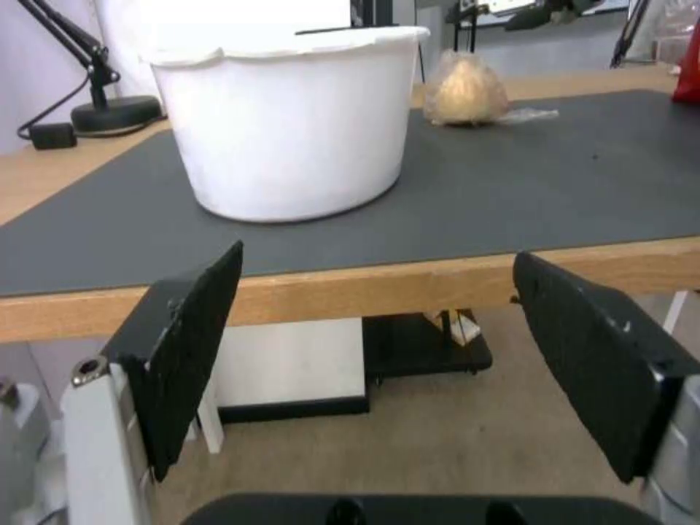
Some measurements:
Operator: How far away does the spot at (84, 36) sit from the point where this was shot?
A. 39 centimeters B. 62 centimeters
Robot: B.
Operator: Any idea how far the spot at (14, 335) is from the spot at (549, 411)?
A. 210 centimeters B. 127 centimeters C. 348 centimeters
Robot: B.
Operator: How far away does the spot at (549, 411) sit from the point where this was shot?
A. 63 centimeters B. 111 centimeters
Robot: B.
